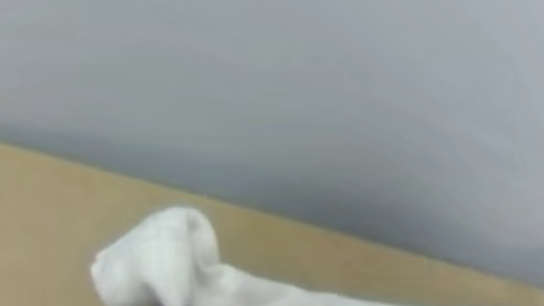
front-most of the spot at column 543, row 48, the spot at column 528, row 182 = the spot at column 543, row 48
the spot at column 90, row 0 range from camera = 0.222 metres
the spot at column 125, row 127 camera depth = 0.287 metres
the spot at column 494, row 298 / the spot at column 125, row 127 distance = 0.320 metres
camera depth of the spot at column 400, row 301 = 0.313 metres
